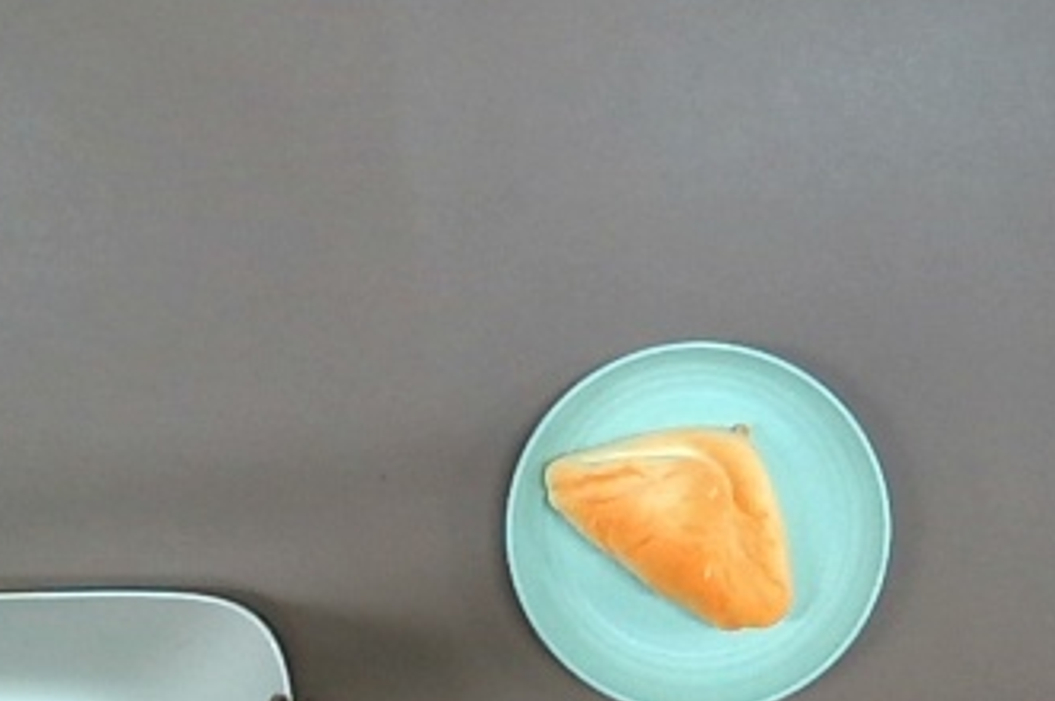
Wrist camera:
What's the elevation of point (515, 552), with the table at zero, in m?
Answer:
0.022 m
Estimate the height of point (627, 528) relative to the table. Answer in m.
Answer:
0.041 m
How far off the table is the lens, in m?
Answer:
0.650 m
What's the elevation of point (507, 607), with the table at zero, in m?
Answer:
0.000 m
